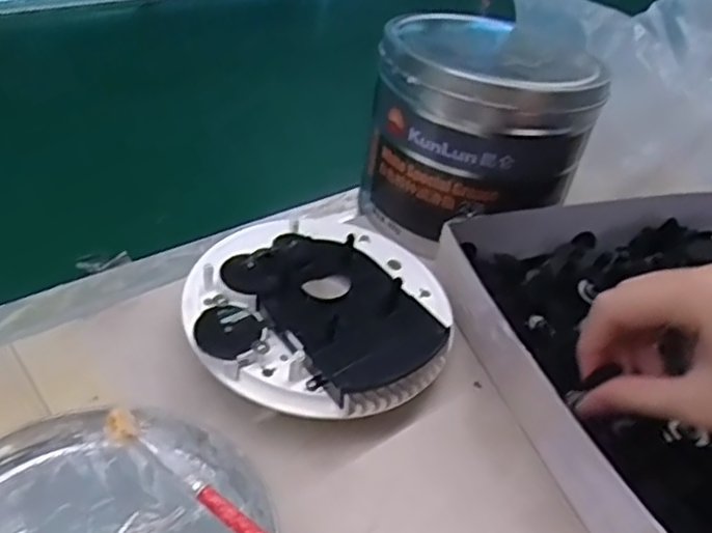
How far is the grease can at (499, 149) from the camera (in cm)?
40.6
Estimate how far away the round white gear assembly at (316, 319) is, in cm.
32.0
